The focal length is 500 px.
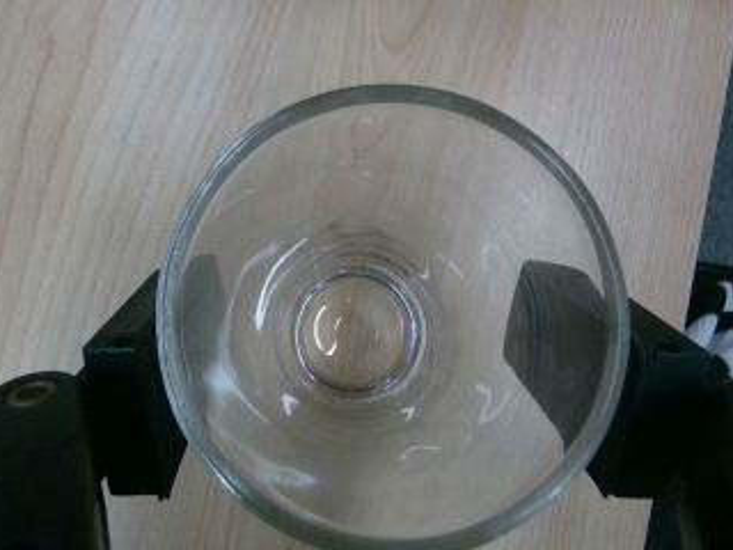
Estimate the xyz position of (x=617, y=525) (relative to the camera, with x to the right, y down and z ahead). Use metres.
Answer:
(0.085, 0.086, 0.176)

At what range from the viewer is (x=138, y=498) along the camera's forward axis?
16.6 cm

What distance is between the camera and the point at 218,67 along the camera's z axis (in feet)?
0.609

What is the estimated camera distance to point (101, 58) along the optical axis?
0.183 metres

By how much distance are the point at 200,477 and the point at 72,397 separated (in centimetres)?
11.9

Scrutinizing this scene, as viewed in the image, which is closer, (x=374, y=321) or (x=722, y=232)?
(x=374, y=321)

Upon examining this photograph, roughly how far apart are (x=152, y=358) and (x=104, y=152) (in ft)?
0.454

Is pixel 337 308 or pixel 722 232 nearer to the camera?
pixel 337 308

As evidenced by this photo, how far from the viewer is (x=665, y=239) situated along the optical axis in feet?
0.623

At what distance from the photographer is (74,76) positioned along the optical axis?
7.13 inches

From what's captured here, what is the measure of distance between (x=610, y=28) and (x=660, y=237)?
82 millimetres

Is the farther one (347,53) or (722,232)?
(722,232)

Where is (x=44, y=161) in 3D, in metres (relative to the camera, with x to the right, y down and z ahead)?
(-0.121, -0.043, 0.176)

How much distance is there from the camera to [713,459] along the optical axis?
2.69 inches

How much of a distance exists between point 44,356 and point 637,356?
0.596 feet

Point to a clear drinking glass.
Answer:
[388, 207]

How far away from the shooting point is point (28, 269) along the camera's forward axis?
172 millimetres

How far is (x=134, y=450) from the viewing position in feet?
0.237
